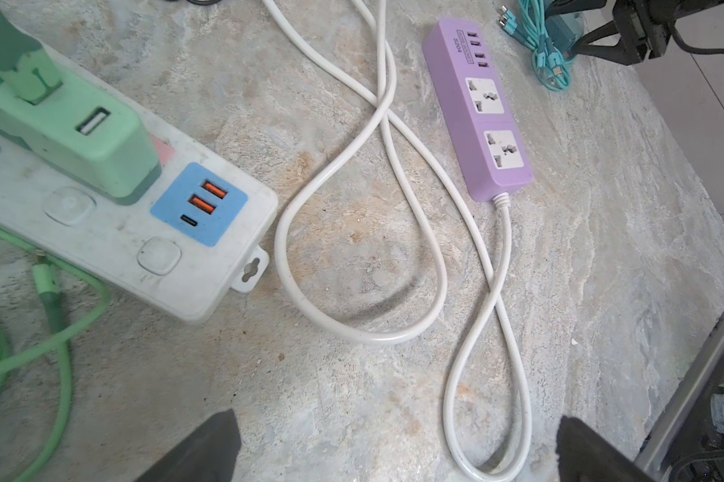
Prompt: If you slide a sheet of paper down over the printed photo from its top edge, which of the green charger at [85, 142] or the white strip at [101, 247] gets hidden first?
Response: the green charger

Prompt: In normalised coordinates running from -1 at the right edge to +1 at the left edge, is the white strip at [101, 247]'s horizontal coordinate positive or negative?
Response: positive

